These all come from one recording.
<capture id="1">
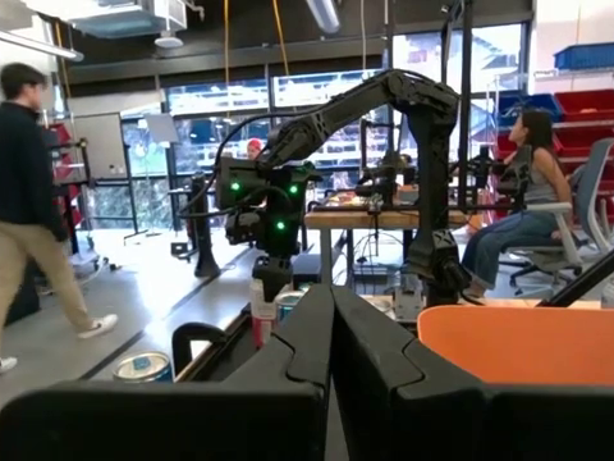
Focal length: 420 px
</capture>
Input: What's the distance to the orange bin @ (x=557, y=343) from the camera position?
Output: 1.7 feet
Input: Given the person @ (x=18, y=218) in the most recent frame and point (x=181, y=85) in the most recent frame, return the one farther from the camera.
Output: point (x=181, y=85) in the most recent frame
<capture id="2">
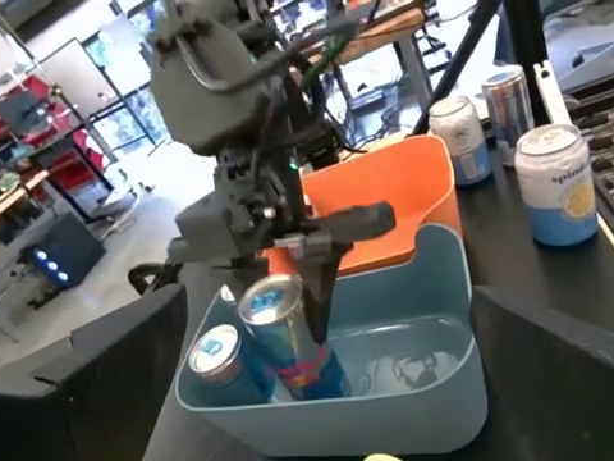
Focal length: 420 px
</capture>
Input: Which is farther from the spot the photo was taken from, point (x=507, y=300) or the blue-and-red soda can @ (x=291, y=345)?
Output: the blue-and-red soda can @ (x=291, y=345)
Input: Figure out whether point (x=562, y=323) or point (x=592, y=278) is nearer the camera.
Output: point (x=562, y=323)
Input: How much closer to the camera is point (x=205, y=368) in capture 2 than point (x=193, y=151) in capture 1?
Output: 15.1 feet
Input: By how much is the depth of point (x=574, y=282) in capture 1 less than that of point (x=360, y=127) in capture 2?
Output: 7.2 feet
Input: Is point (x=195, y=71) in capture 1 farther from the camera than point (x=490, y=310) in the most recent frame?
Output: yes
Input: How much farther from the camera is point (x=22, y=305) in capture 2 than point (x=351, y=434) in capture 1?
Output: 11.3 feet
